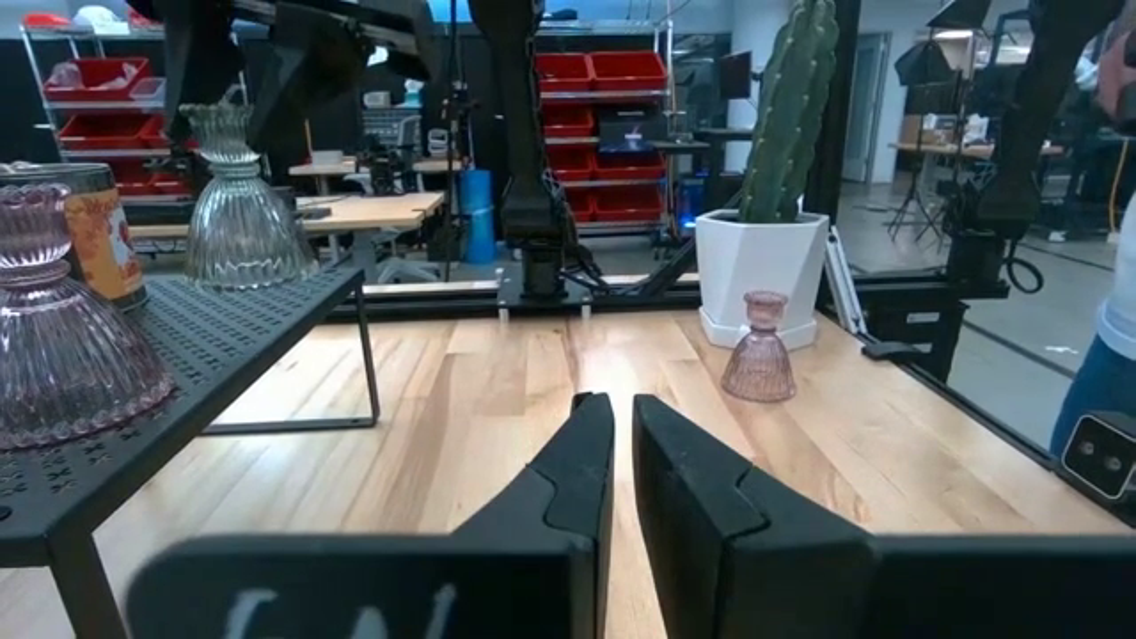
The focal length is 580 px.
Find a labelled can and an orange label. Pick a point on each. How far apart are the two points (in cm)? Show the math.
Labelled can: pixel (103, 260), depth ≈ 35.7 cm
Orange label: pixel (96, 219), depth ≈ 35.2 cm
Offset across the image ≈ 2.5 cm
Depth offset = 35.7 − 35.2 = 0.5 cm
Distance = √(offset across the image² + depth offset²) = √(2.5² + 0.5²) = 2.5 cm
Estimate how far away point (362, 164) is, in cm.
270.6
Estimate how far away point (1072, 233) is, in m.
3.61
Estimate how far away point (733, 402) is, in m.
0.52
